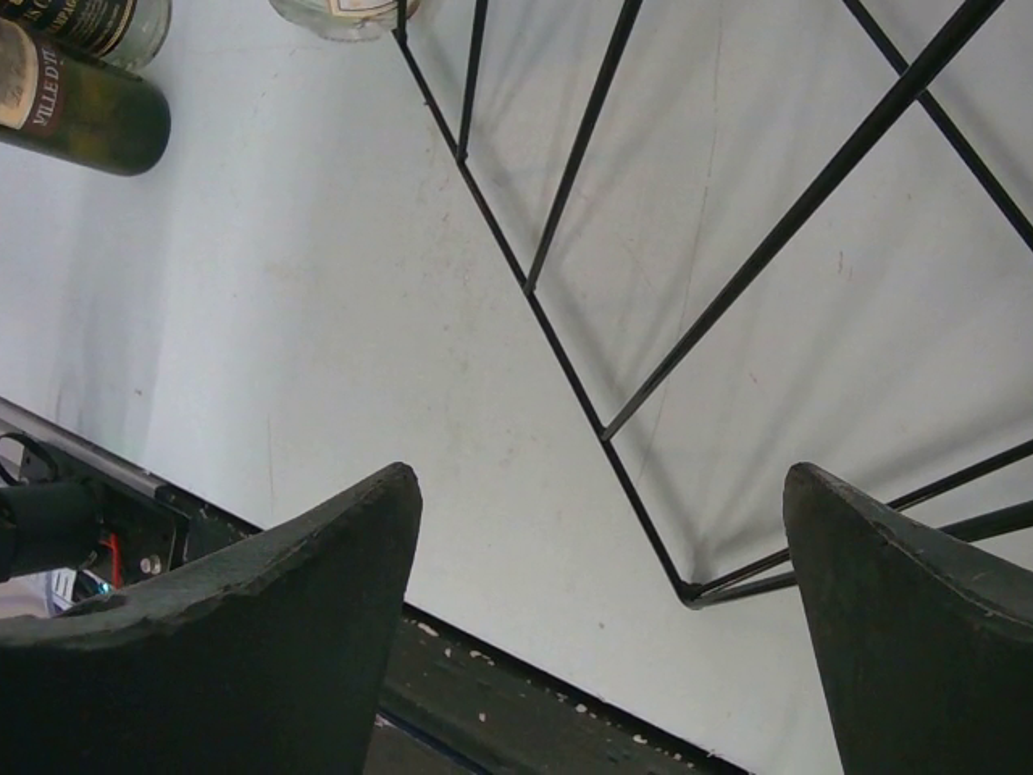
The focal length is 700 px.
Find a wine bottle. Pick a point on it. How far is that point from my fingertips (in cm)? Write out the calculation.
Where the fingertips would meet: at (597, 472), depth ≈ 14.9 cm
Wine bottle: at (4, 87), depth ≈ 41.1 cm
Forward = object depth - fingertip depth = 41.1 - 14.9 = 26.2 cm
Right of the fingertips ≈ -35.6 cm
Down from the fingertips ≈ -19.7 cm
Distance = √(forward² + right² + down²) = √(26.2² + (-35.6)² + (-19.7)²) = 48.4 cm
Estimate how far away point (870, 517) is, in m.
0.10
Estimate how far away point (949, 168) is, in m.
0.28
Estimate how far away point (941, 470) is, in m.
0.28
